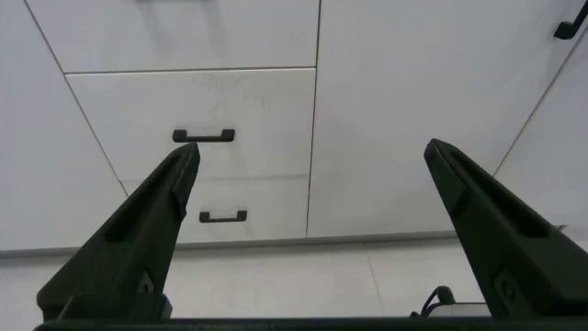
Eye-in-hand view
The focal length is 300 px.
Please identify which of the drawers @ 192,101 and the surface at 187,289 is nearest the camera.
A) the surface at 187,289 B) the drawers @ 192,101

B) the drawers @ 192,101

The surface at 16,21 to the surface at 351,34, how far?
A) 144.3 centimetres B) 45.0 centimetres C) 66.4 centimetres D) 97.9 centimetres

B) 45.0 centimetres

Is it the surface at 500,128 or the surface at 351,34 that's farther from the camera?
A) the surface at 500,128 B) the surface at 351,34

A) the surface at 500,128

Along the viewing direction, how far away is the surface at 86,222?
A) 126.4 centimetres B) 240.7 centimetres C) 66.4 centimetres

C) 66.4 centimetres

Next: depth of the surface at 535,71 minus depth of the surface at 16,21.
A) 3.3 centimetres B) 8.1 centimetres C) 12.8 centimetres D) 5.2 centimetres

B) 8.1 centimetres

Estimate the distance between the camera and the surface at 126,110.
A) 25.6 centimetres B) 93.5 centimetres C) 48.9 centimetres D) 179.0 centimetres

C) 48.9 centimetres

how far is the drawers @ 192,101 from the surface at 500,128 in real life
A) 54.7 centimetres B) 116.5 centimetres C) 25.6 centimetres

A) 54.7 centimetres

